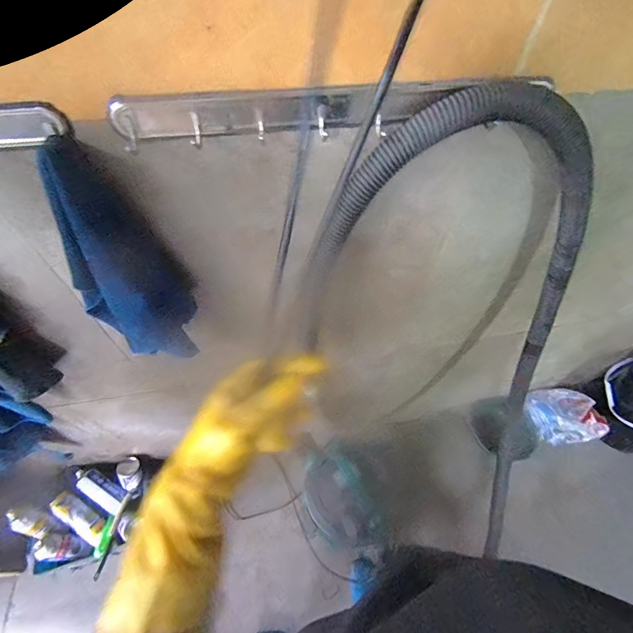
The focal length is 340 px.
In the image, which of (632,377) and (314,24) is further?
(632,377)

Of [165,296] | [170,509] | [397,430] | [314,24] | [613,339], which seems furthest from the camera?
[613,339]

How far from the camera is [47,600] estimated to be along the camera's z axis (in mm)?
1099

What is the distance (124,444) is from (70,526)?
290 mm

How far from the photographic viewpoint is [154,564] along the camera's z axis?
0.246 metres

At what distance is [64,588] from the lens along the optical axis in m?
1.131

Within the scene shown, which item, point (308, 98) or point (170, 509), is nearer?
point (170, 509)

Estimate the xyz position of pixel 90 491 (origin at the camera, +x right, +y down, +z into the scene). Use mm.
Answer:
(-723, 558, 1081)

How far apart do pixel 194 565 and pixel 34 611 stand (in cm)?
136.3

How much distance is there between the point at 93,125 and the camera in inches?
13.55

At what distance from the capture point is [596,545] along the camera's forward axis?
1.231m

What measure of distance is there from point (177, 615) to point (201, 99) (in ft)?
1.461

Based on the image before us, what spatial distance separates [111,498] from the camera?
1115 millimetres

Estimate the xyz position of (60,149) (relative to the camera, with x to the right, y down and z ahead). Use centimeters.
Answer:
(-25.1, -16.4, 33.2)

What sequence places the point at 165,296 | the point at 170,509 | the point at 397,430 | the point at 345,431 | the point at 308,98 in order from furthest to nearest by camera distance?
the point at 397,430 > the point at 345,431 > the point at 165,296 > the point at 308,98 > the point at 170,509

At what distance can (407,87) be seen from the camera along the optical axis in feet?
1.216

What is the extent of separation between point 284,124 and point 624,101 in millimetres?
457

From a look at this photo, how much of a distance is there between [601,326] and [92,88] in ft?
5.335

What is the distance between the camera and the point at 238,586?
1.098 metres

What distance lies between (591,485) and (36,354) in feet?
5.747

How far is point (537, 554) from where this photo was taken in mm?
1253

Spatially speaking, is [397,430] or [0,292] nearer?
[0,292]

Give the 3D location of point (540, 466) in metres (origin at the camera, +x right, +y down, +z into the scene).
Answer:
(0.889, 0.595, 1.342)
